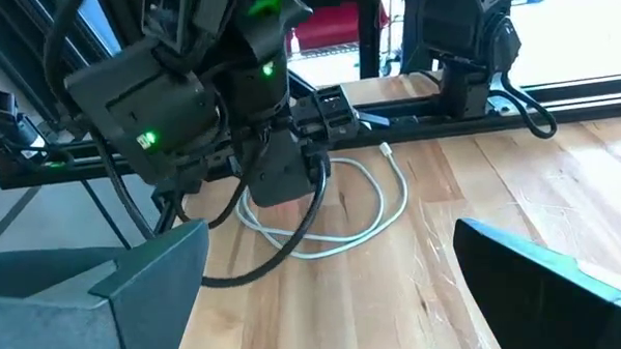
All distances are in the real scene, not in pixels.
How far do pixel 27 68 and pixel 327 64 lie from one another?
1689 millimetres

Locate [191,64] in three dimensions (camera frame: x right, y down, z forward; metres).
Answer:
(-0.064, -0.059, 0.181)

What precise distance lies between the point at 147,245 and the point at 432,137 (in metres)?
0.396

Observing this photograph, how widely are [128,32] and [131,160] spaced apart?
20.1 centimetres

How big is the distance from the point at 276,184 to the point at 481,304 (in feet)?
0.590

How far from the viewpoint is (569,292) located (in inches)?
2.56

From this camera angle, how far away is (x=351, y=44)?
2.070m

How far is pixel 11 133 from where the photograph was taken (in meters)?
0.417

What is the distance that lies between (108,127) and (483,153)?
1.232ft

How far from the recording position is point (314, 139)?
302mm

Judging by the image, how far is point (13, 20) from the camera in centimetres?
174.3

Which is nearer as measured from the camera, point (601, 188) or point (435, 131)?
point (601, 188)

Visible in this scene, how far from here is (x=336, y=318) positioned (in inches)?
10.34

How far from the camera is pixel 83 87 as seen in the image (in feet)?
0.559

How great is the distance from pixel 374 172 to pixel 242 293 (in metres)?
0.197

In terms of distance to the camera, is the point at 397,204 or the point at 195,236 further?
the point at 397,204

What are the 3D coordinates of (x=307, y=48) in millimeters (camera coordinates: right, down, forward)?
(-20, -782, 2087)

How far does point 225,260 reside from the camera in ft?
1.047

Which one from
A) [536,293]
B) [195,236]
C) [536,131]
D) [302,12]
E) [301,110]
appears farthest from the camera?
[536,131]

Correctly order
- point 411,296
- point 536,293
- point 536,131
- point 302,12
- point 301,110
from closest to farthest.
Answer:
1. point 536,293
2. point 302,12
3. point 411,296
4. point 301,110
5. point 536,131

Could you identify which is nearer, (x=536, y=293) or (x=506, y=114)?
(x=536, y=293)

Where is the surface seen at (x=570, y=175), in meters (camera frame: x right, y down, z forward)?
(0.270, 0.001, 0.349)

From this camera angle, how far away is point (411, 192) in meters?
0.359
